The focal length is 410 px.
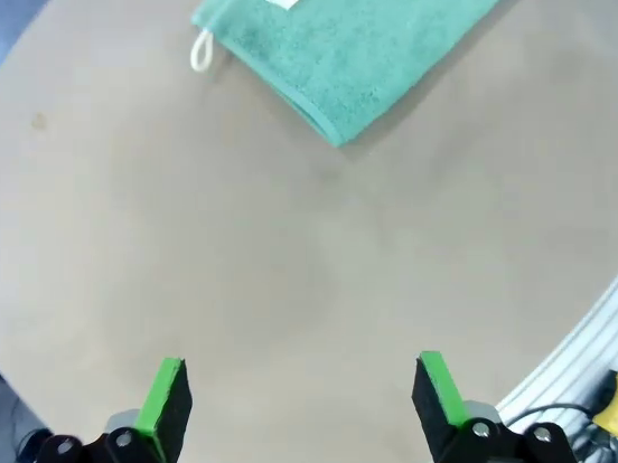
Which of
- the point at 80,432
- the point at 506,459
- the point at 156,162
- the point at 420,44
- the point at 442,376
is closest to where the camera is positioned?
the point at 506,459

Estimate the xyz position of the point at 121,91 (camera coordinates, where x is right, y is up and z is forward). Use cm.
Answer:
(-16.2, 12.4, 31.3)

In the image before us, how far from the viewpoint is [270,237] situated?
318mm

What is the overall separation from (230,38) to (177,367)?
27.0 cm

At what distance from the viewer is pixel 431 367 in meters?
0.12

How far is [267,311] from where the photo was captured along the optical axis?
0.32 metres

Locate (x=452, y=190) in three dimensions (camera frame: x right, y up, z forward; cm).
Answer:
(11.4, 3.3, 30.8)

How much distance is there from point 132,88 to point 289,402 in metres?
0.30

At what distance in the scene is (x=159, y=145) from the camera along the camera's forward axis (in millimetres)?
316

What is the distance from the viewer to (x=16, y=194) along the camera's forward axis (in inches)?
12.87

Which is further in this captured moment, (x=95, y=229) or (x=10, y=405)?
(x=10, y=405)

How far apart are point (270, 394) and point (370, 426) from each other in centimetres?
9.3

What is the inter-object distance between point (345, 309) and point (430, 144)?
0.483 feet

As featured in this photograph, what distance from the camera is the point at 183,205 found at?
319 mm

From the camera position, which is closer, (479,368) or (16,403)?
(479,368)

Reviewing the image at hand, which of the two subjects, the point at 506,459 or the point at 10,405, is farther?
the point at 10,405

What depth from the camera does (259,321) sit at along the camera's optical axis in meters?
0.33

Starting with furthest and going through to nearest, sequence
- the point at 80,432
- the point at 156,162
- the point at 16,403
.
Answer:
the point at 16,403 > the point at 80,432 > the point at 156,162

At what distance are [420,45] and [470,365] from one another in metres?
0.27

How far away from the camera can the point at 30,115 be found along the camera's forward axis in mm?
319

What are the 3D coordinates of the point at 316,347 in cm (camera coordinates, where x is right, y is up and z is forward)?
(0.6, -9.5, 32.4)

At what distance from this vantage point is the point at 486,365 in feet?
1.04

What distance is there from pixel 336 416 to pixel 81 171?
0.31m
